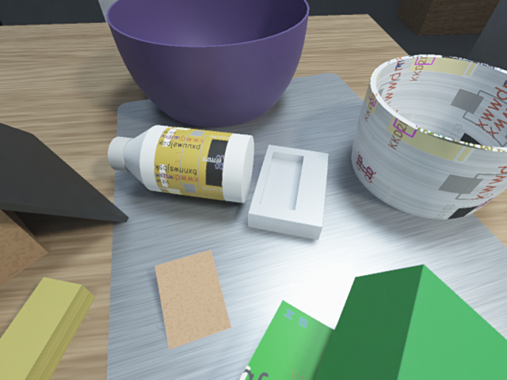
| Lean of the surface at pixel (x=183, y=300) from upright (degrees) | 77 |
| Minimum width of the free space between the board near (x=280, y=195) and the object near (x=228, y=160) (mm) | 7 |
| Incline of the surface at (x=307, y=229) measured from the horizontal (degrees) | 90 |
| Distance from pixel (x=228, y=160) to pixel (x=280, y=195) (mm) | 60 |
